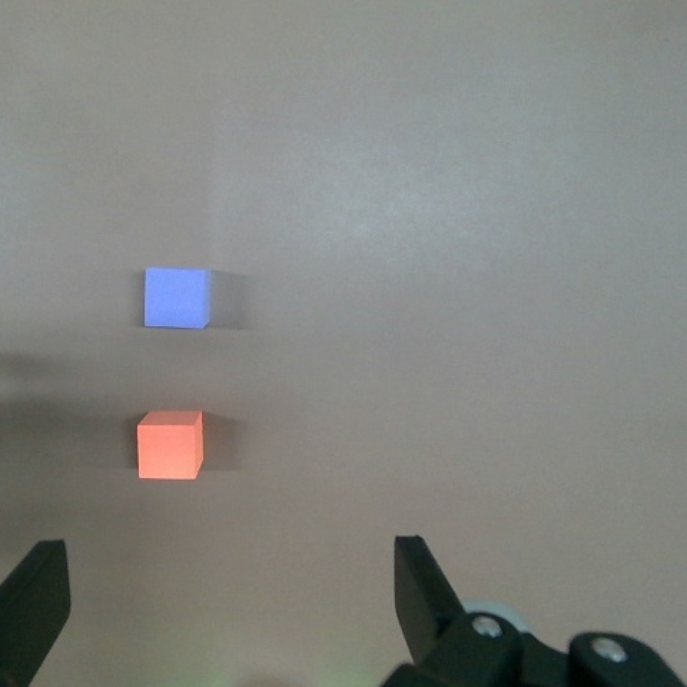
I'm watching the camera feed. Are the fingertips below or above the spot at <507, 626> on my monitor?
Above.
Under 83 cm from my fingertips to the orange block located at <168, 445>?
Yep.
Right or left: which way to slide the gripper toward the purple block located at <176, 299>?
Left.
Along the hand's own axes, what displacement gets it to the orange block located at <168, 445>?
Left: 9.2 cm; down: 9.6 cm; forward: 41.9 cm.
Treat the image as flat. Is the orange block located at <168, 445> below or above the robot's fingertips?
Above.
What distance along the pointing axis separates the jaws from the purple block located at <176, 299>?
Approximately 41.0 cm.
